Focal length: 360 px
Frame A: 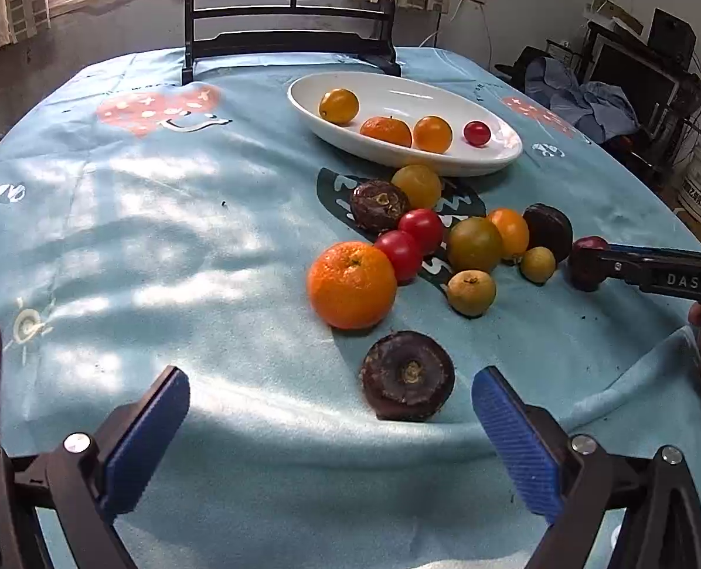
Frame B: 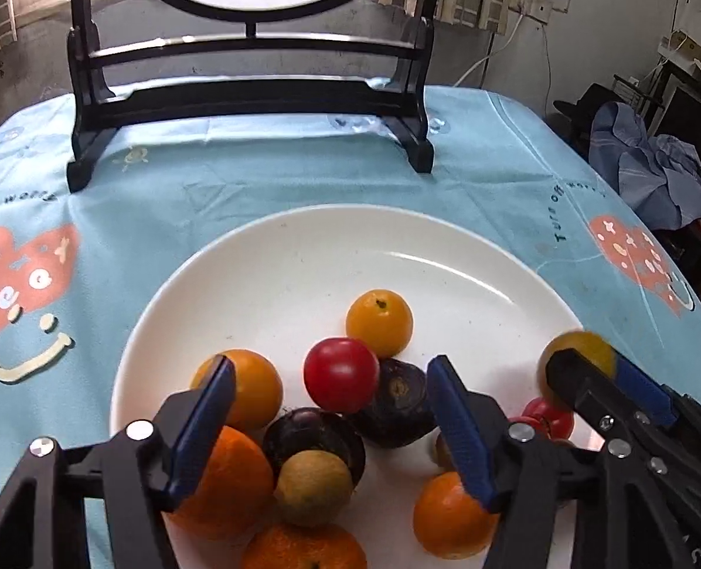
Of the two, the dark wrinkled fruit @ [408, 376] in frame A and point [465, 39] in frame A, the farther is point [465, 39] in frame A.
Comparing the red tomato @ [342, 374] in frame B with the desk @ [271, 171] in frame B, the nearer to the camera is the red tomato.
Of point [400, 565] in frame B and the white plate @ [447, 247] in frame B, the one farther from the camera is the white plate @ [447, 247] in frame B.
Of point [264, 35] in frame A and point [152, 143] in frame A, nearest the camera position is point [152, 143] in frame A.
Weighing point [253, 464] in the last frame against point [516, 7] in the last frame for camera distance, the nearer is point [253, 464] in the last frame.
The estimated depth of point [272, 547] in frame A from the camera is 11.2cm.
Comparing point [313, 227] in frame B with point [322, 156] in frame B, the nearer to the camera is point [313, 227] in frame B.
